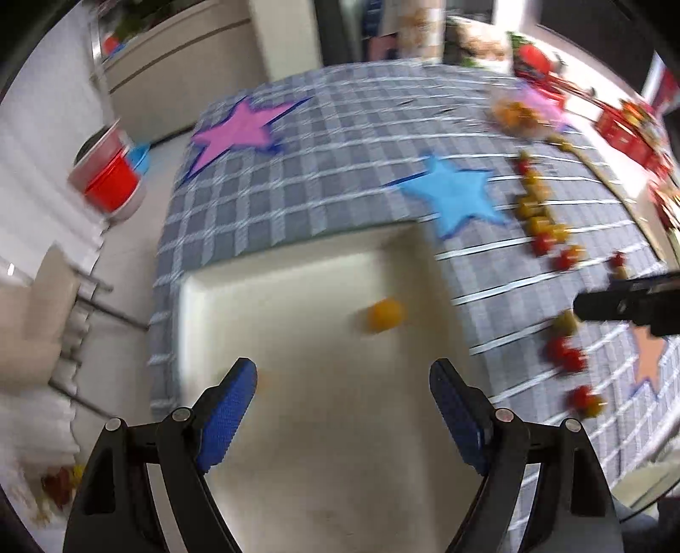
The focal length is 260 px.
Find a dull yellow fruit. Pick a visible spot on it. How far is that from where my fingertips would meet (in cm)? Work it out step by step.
Where the fingertips would meet: at (341, 358), depth ≈ 13.1 cm
Dull yellow fruit: at (388, 314), depth ≈ 18.3 cm
Forward = object depth - fingertip depth = 18.3 - 13.1 = 5.2 cm
Right of the fingertips ≈ 3.3 cm
Down from the fingertips ≈ -1.8 cm
Total distance = sqrt(forward^2 + right^2 + down^2) = sqrt(5.2^2 + 3.3^2 + (-1.8)^2) = 6.4 cm
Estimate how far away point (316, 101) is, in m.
0.347
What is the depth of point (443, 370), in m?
0.096
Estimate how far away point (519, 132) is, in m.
0.275
